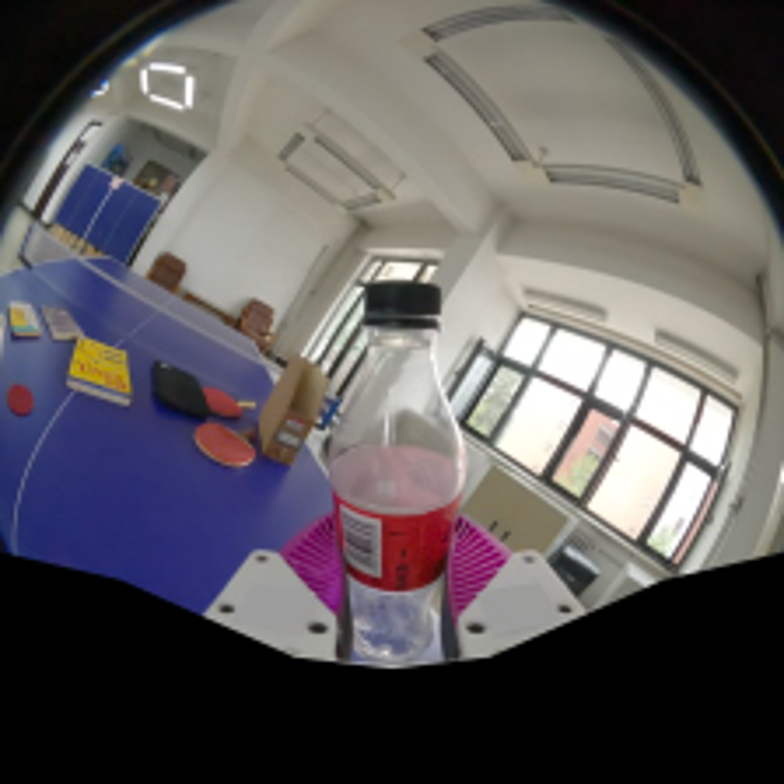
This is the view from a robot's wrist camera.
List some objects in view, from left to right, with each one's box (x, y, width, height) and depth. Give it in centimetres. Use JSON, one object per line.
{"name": "brown wooden chair", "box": [147, 252, 39, 42], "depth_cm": 394.3}
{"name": "red table tennis paddle", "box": [196, 424, 60, 45], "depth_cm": 64.3}
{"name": "brown wooden chair", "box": [238, 301, 38, 53], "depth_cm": 541.9}
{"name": "cardboard box", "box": [259, 357, 70, 109], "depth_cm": 76.4}
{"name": "cardboard box", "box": [462, 466, 108, 90], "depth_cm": 237.5}

